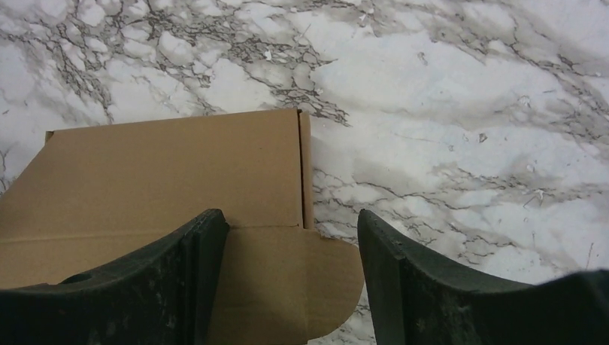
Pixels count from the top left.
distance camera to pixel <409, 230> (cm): 24.5
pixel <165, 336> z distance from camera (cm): 8.4
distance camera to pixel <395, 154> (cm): 25.5
